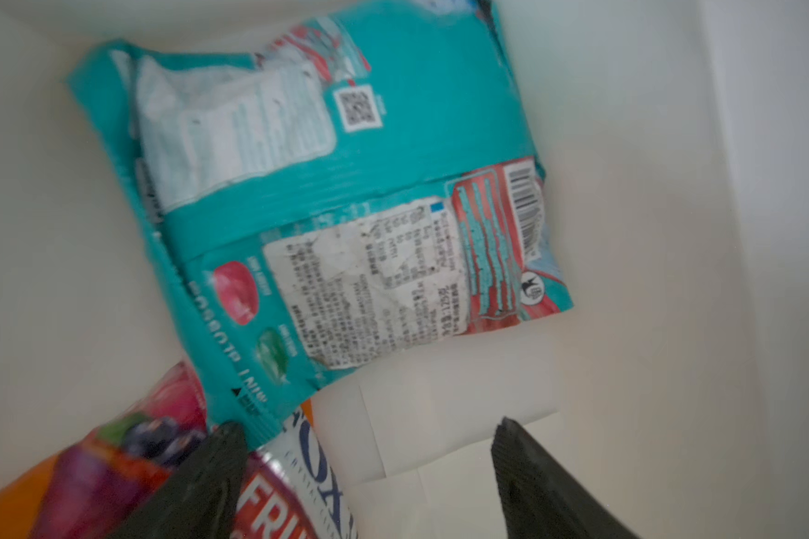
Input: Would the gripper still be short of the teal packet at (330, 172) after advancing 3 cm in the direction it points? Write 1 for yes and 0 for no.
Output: 0
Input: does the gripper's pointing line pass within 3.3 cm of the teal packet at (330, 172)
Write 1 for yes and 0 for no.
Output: 0
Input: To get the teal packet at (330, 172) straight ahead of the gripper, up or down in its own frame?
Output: up
